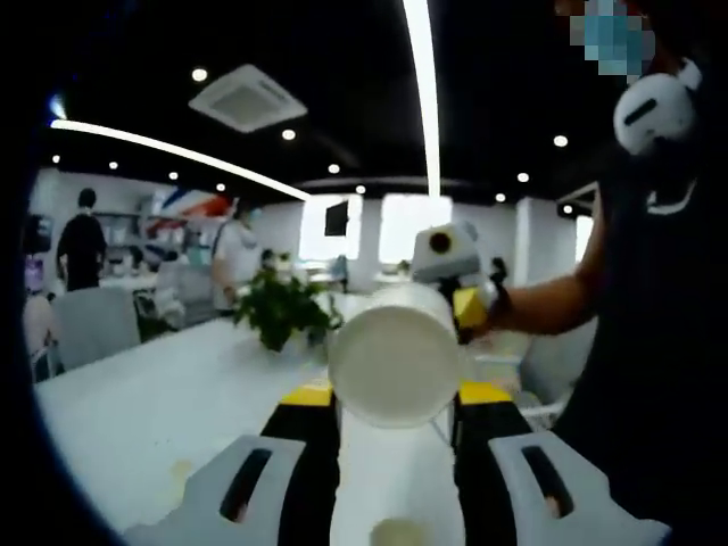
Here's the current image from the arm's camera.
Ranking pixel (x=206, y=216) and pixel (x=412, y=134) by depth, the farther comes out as pixel (x=206, y=216).
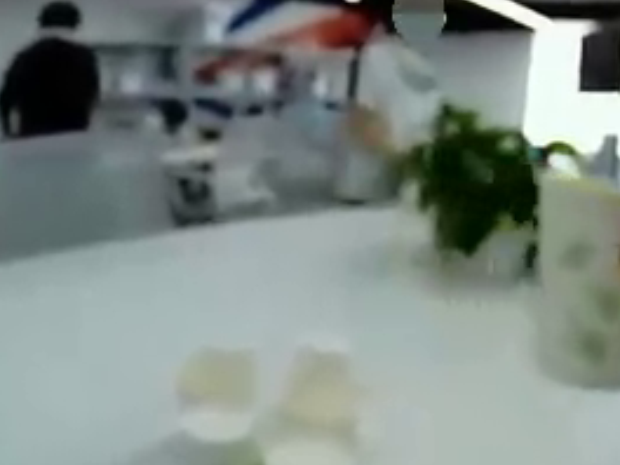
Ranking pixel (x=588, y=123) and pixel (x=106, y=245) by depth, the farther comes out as pixel (x=588, y=123).
